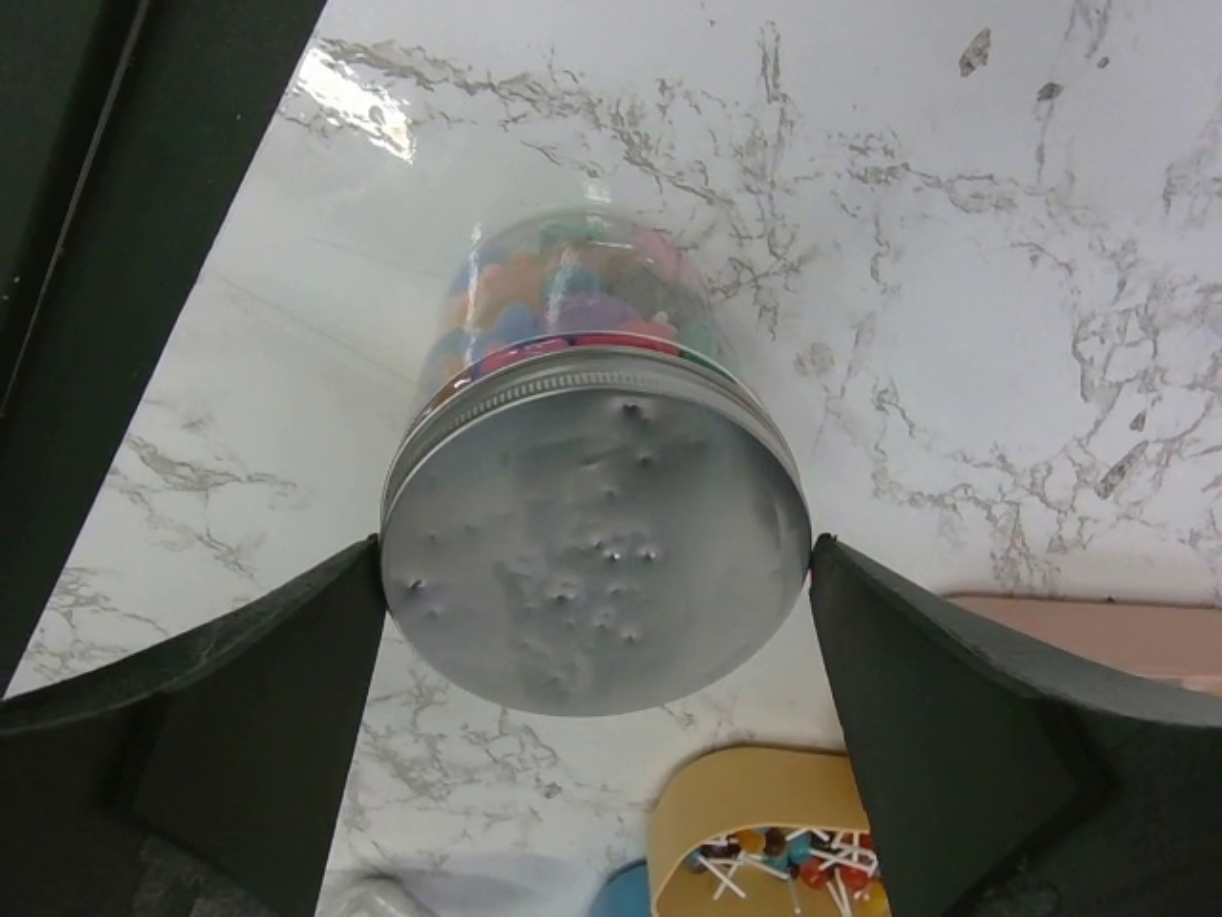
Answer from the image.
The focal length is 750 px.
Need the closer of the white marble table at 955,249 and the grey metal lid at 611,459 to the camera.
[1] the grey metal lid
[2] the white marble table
[1]

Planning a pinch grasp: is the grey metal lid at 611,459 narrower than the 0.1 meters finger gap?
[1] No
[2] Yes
[2]

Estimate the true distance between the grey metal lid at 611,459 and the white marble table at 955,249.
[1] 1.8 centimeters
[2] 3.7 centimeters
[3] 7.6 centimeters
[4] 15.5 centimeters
[4]

